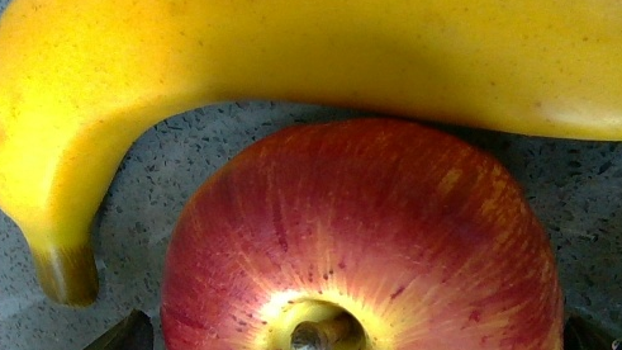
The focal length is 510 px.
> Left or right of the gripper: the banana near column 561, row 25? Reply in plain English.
Relative to my fingers, the banana near column 561, row 25 is on my right.
